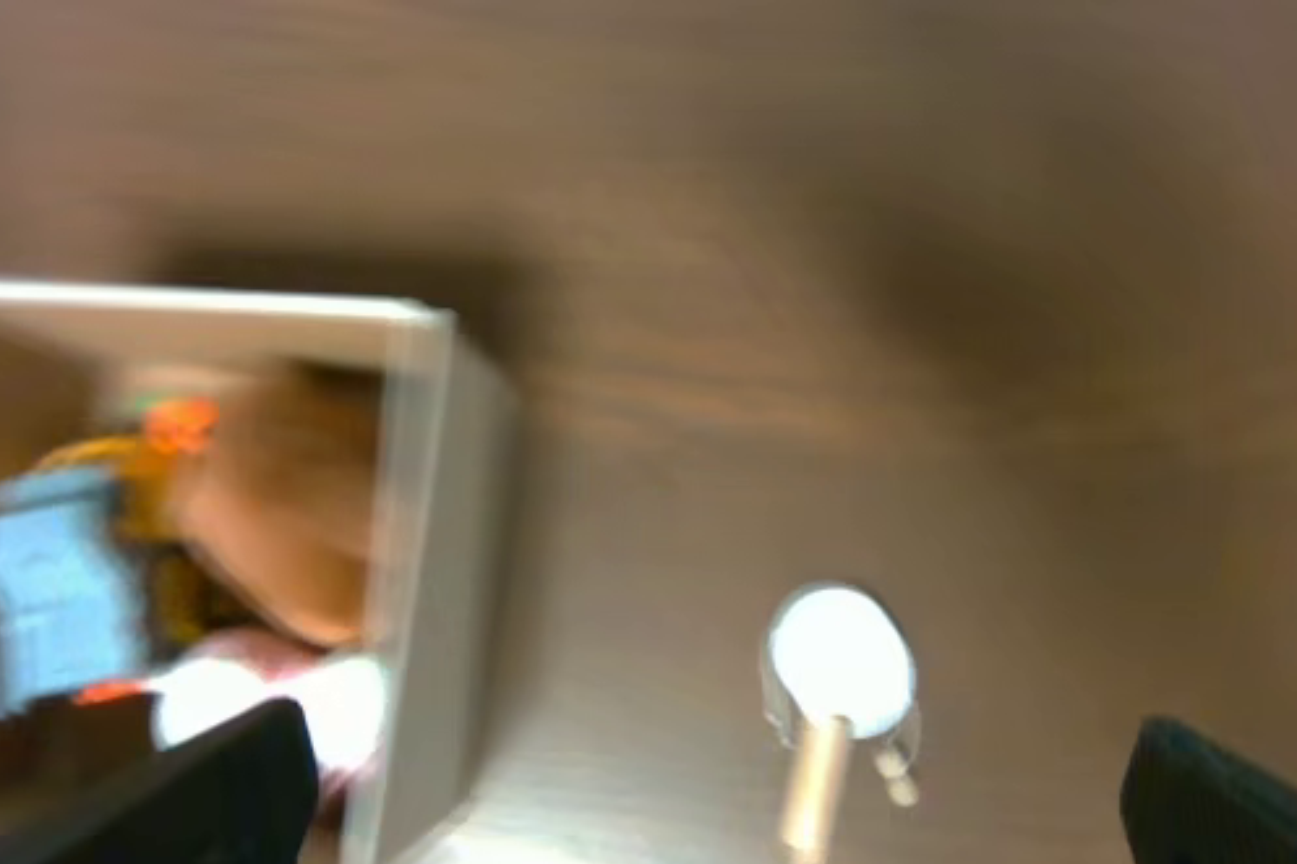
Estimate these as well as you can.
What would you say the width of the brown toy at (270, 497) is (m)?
0.072
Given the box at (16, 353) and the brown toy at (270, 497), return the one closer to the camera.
brown toy
